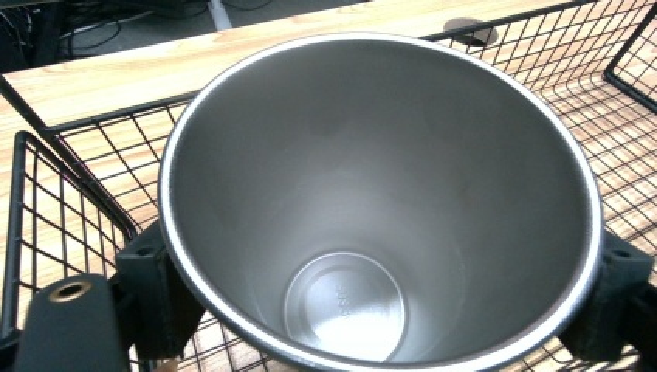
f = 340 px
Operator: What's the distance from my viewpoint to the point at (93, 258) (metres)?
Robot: It's about 0.173 metres away.
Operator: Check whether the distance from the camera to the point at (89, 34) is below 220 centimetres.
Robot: yes
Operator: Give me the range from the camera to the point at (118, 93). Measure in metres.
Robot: It's about 0.248 metres away.
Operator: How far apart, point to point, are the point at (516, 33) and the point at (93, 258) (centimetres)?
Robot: I'd say 37.2 centimetres.
